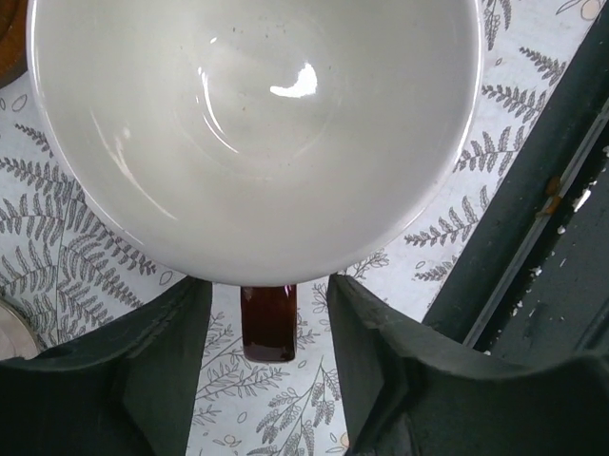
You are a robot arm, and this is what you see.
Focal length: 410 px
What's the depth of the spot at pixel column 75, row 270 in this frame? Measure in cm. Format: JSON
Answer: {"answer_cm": 19.8}
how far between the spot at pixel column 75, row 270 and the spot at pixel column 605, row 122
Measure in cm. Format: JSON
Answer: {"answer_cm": 26.2}
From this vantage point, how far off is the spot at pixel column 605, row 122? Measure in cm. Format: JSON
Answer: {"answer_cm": 19.5}
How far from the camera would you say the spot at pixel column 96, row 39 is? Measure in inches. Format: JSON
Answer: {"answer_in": 4.6}
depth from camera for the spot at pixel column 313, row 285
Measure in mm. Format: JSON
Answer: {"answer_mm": 206}
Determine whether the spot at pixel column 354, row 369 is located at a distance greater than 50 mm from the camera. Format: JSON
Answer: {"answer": true}
